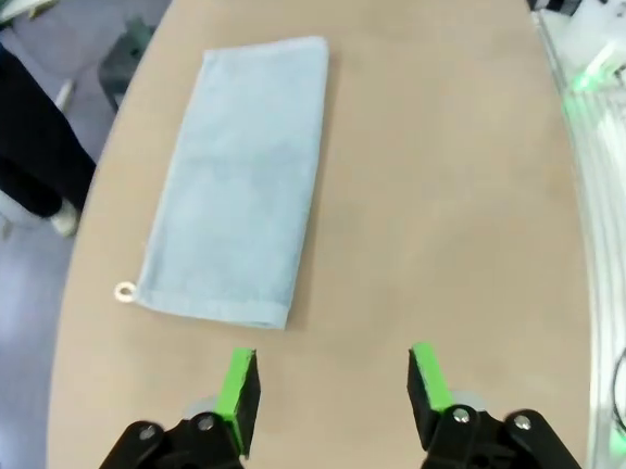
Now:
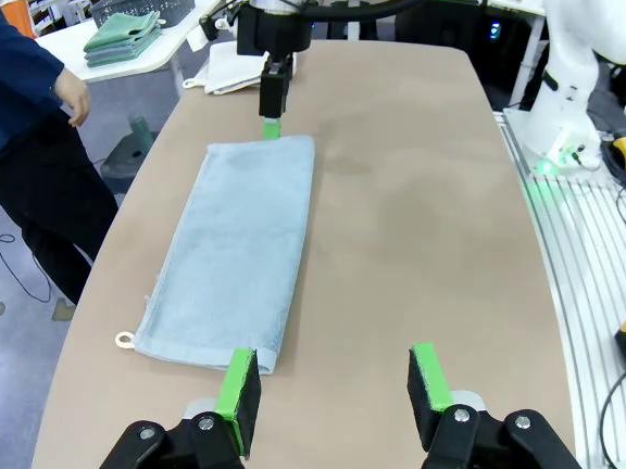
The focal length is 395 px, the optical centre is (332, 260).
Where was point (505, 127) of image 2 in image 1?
[542, 30]
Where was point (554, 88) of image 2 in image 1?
[604, 0]
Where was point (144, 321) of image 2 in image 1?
[143, 273]
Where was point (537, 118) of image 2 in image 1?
[580, 28]
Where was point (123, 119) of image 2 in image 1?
[118, 17]
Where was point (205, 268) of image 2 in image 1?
[206, 205]
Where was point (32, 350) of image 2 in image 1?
[42, 264]
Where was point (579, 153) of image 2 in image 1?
[621, 72]
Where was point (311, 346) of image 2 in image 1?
[325, 298]
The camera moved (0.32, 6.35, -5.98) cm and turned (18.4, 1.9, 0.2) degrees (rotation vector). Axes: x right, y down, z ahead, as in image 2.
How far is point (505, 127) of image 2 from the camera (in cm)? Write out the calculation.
Match in image 1: (542, 30)
Lens distortion: too large to triangulate
Depth ≈ 84.7 cm
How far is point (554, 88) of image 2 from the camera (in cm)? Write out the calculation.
Match in image 1: (604, 0)
Lens distortion: too large to triangulate
Depth ≈ 66.0 cm
